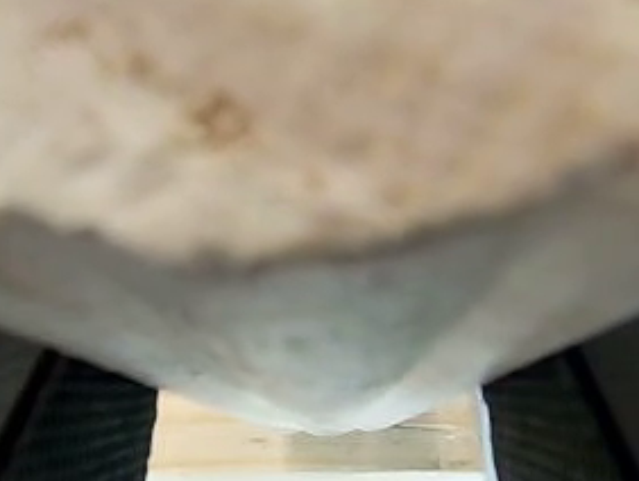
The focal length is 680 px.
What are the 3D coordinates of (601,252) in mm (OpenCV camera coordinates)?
(22, 1, 55)

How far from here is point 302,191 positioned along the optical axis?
5.3 cm

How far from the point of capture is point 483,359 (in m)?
0.067

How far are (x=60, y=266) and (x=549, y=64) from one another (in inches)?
1.70

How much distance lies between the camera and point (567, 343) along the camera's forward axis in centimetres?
6.5

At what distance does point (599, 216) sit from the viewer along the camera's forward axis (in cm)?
5.3

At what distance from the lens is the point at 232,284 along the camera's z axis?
54 millimetres

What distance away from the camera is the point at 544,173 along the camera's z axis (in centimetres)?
5.1

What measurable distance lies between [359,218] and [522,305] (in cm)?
1.7

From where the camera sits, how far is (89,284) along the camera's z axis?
57 mm

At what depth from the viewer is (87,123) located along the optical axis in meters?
0.057

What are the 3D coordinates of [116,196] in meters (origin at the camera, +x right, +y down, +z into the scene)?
(-0.016, -0.004, 0.054)

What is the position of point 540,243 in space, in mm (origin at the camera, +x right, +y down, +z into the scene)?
(17, 0, 54)

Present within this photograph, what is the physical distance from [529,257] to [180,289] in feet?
0.091

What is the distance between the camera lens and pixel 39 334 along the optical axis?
6.3cm
